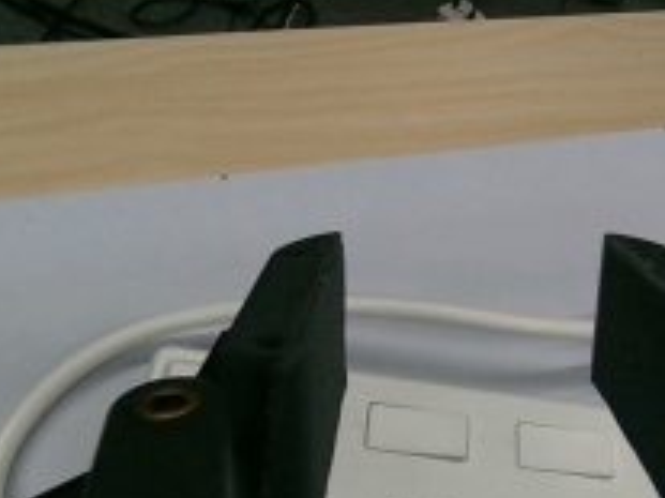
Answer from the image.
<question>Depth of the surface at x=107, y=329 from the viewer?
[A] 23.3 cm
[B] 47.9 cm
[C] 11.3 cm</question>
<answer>A</answer>
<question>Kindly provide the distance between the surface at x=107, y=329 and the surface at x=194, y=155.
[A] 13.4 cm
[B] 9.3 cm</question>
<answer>B</answer>
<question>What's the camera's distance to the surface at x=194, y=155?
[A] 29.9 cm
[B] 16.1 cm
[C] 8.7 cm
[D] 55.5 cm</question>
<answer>A</answer>
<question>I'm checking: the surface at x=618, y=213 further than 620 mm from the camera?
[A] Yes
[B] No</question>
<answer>B</answer>
